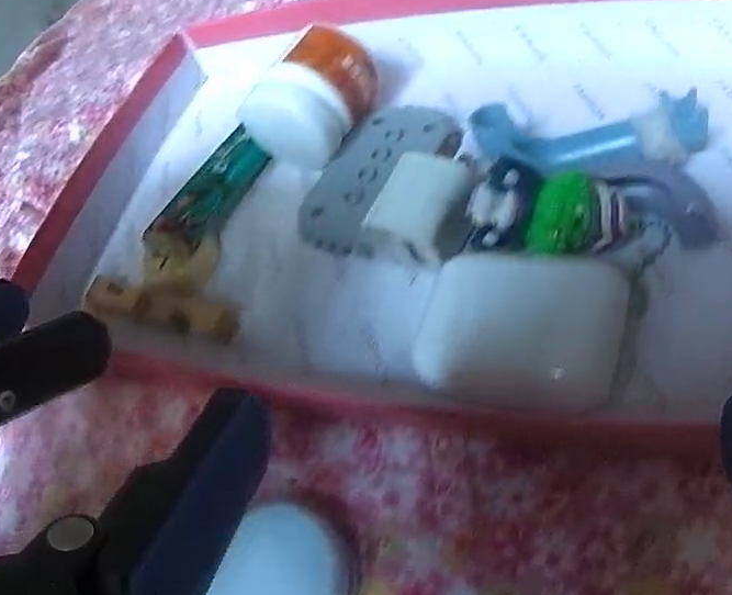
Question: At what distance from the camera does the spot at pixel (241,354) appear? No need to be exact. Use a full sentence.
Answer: The picture puts the spot at pixel (241,354) at a depth of 23 cm.

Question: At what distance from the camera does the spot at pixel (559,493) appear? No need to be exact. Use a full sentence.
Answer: The picture puts the spot at pixel (559,493) at a depth of 16 cm.

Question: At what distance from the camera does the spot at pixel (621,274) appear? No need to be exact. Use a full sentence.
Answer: The picture puts the spot at pixel (621,274) at a depth of 17 cm.

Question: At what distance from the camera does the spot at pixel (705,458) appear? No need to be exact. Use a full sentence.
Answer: The picture puts the spot at pixel (705,458) at a depth of 14 cm.

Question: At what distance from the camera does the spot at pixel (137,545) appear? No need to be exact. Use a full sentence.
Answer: The picture puts the spot at pixel (137,545) at a depth of 8 cm.

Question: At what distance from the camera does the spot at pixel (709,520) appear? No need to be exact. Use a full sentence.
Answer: The picture puts the spot at pixel (709,520) at a depth of 14 cm.

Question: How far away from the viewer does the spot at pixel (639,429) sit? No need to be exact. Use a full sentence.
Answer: Relative to the camera, the spot at pixel (639,429) sits at a depth of 13 cm.

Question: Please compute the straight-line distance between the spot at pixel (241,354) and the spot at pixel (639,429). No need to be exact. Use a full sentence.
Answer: distance from the spot at pixel (241,354) to the spot at pixel (639,429) is roughly 14 cm

